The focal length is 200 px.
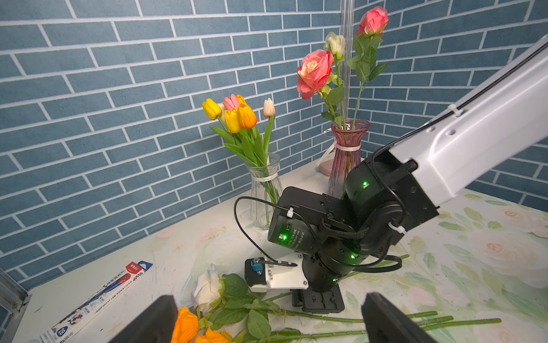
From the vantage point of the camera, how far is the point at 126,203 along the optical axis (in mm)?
549

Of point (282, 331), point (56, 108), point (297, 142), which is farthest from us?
point (297, 142)

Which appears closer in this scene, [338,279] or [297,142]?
[338,279]

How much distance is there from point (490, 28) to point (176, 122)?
0.836 meters

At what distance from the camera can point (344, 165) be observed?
0.568 meters

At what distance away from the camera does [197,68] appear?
0.561m

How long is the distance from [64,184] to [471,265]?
90.9 centimetres

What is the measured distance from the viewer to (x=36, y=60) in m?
0.383

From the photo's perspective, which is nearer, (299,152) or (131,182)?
(131,182)

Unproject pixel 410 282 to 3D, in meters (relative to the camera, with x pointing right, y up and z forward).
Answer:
(0.262, -0.200, 0.378)

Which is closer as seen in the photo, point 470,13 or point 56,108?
point 56,108

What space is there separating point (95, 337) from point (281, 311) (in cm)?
35.0

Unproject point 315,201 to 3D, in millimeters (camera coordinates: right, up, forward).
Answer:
(47, -34, 230)

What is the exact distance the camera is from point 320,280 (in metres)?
0.269

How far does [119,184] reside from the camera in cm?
52.8

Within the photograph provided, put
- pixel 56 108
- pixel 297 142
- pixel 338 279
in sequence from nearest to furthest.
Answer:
pixel 338 279
pixel 56 108
pixel 297 142

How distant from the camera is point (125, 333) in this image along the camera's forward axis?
0.210 ft

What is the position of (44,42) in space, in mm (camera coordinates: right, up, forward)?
(-440, 231, 384)

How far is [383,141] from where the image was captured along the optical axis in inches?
32.68

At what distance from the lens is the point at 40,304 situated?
1.349ft

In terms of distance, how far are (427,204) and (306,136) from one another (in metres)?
0.723

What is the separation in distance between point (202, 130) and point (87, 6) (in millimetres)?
322

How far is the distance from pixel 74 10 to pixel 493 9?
3.034ft
